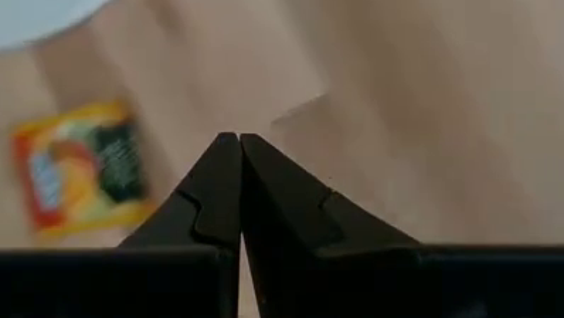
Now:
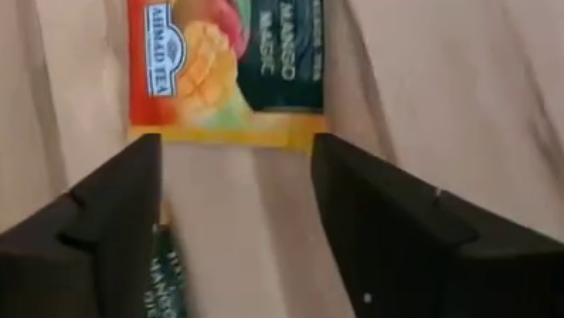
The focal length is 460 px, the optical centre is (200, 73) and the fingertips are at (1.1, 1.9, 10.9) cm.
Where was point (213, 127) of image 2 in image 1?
[91, 219]
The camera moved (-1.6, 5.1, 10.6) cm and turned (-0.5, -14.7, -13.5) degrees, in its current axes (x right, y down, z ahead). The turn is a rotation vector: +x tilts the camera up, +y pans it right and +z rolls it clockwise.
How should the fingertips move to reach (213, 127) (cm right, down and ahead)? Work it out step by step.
Same point in image 1: (91, 219)
Lens distortion: small
Corrected for the turn = (91, 219) rotated by (0.5, 14.7, 13.5) degrees = (181, 195)
Shift in y = 195 - 127 = 68 px
Pixels from centre = 195 - 73 = 122 px
Depth = (focal length * move down - pixels from centre * move ahead) / shift = (460 * 5.1 - 122 * 10.6) / 68 = (2346 - 1293.2) / 68 = 1052.8 / 68 = 15.5 cm
Right of the camera = (x - centre x) * depth / focal length = (213 - 200) * 15.5 / 460 = 0.4 cm
Down from the camera = (y - centre y) * depth / focal length = (127 - 73) * 15.5 / 460 = 1.8 cm
Offset = (right, down, depth) - fingertips = (0.4, 1.8, 15.5) - (1.1, 1.9, 10.9) = (-0.7, -0.1, 4.6) cm
Would closing now pinch that exact spot? no
